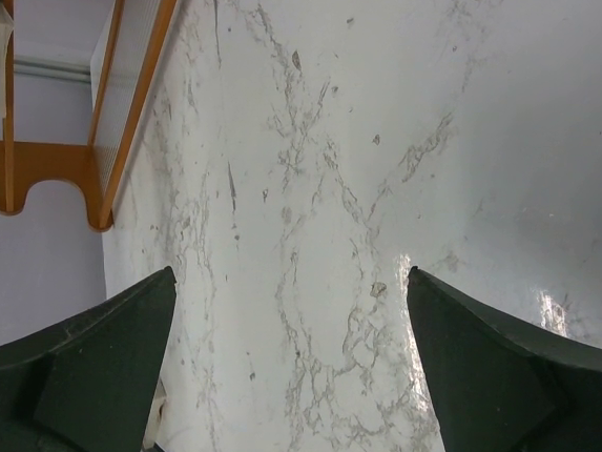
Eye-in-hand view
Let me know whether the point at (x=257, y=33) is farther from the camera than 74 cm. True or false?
False.
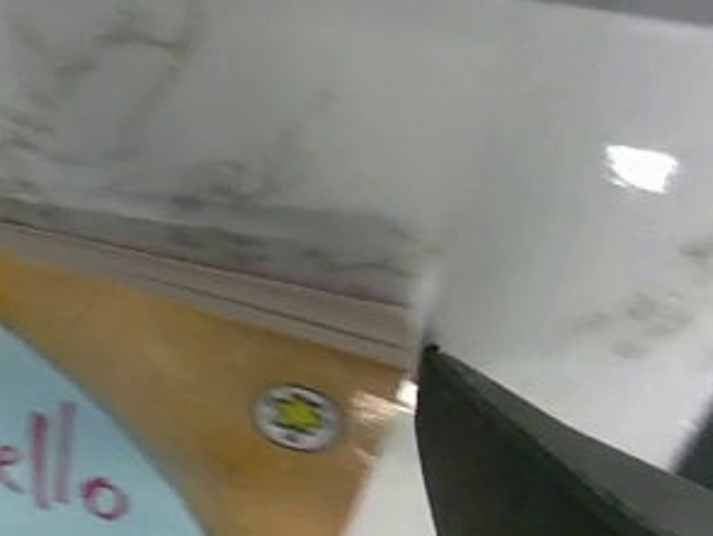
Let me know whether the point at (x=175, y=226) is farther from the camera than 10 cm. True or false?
True.
